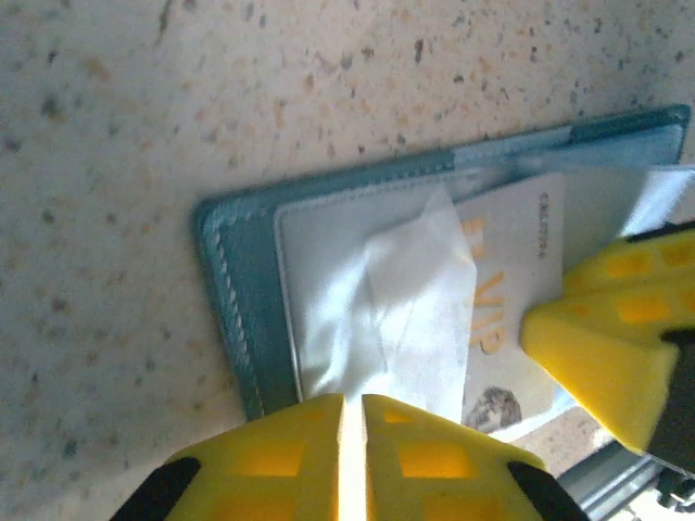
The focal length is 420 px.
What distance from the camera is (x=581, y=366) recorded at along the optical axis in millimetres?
109

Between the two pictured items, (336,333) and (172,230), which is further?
(336,333)

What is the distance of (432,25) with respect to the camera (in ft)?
0.28

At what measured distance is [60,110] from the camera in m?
0.06

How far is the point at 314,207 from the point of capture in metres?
0.09

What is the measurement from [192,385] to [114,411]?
15 millimetres

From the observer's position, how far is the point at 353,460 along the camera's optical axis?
0.12 m

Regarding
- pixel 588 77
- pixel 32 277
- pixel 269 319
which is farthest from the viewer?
pixel 588 77

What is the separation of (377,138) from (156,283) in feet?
0.17

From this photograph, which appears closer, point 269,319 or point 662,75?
point 269,319

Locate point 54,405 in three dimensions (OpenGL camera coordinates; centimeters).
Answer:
(-5.2, -2.6, -7.5)

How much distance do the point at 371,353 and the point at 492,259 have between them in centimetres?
4.0

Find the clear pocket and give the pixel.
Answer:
(512,272)

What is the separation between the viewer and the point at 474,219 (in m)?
0.10

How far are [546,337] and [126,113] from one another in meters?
0.11

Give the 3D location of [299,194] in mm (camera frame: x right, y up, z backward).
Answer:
(-9, 13, -83)

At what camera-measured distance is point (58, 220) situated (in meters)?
0.07

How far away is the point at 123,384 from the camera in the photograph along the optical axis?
0.262 feet
